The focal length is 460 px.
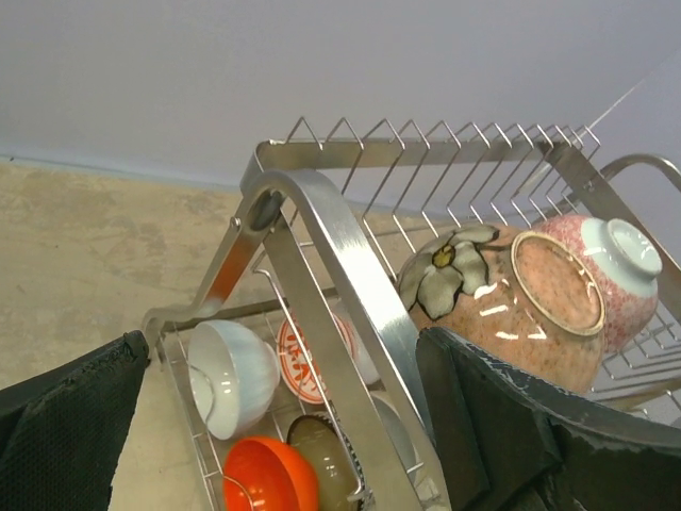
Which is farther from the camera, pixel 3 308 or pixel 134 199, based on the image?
pixel 134 199

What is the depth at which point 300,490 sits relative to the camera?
15.26 inches

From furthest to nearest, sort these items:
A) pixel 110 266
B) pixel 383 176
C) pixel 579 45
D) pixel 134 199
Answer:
pixel 383 176 → pixel 579 45 → pixel 134 199 → pixel 110 266

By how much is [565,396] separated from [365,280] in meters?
0.090

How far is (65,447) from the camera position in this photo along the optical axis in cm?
9.4

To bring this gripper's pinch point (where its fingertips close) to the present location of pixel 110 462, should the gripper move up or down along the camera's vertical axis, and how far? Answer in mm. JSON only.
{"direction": "down", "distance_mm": 28}

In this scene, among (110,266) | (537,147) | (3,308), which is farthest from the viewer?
(110,266)

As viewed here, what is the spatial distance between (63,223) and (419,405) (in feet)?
1.873

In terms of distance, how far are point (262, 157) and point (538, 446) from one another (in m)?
0.219

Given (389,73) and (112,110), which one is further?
(389,73)

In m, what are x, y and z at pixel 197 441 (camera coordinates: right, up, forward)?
(-0.155, -0.200, 0.482)

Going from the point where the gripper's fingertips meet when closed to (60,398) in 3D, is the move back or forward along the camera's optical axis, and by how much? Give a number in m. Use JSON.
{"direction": "back", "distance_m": 0.055}

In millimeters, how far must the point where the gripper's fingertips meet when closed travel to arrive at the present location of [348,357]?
66

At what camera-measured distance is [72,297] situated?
1.711 ft

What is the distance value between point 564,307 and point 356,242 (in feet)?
0.449

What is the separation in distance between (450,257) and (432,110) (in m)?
0.516

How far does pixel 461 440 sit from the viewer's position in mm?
122

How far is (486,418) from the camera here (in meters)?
0.106

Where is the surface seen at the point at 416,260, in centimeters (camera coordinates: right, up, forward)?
(4.5, -0.3, 27.9)

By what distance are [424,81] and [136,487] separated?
24.73 inches

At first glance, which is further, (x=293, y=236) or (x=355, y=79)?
(x=355, y=79)

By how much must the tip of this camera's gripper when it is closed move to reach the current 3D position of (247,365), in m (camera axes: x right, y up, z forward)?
(-0.073, -0.079, 0.286)

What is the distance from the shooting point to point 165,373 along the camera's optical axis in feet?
1.724

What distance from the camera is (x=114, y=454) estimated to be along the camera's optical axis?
118mm

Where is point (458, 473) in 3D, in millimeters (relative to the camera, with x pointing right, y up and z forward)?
(31, -58, 123)

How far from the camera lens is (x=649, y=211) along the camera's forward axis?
74.8 cm

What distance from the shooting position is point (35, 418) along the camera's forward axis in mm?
84
